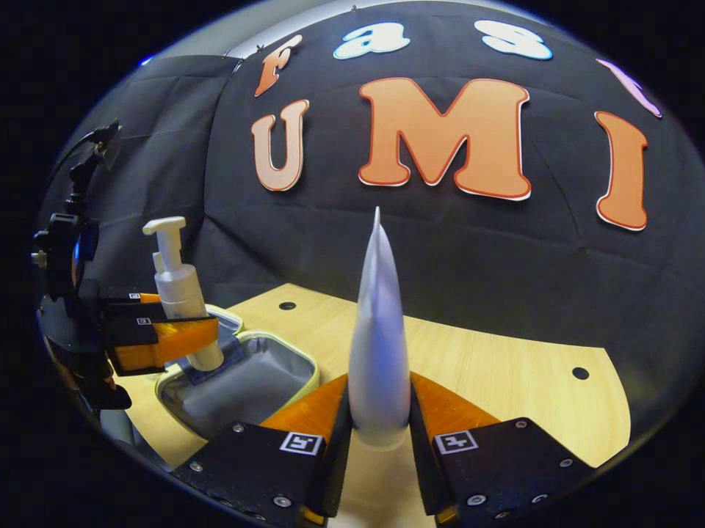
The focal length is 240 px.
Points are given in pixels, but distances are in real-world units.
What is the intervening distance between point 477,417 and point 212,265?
99.5 centimetres

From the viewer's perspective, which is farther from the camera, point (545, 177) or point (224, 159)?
point (224, 159)

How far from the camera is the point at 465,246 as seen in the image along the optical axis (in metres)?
0.443

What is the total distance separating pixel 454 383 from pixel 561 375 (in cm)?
28.0

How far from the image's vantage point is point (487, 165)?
1.136 feet

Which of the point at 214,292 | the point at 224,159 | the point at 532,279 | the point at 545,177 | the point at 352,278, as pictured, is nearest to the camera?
the point at 545,177

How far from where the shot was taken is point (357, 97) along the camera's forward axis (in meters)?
0.419

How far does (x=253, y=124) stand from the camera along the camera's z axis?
60.7 cm

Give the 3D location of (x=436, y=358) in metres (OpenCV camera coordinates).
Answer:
(0.178, 0.232, 0.449)

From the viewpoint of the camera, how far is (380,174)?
46.8 cm

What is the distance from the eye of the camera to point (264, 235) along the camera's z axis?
2.419 ft

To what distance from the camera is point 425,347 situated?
489 millimetres

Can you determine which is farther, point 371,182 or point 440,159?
point 371,182

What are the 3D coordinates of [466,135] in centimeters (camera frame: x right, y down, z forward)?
(20.4, -27.7, 34.0)

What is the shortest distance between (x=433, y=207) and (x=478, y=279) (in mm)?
201

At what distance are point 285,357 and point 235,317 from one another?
168 millimetres

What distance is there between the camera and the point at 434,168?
15.85 inches

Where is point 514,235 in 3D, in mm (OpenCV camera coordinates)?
(312, -67, 377)

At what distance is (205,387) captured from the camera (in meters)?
0.310

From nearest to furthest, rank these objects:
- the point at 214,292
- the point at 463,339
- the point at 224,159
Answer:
1. the point at 463,339
2. the point at 224,159
3. the point at 214,292

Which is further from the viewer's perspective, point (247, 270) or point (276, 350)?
point (247, 270)

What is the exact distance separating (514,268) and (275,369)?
1.732 ft

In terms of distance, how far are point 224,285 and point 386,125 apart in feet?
2.753
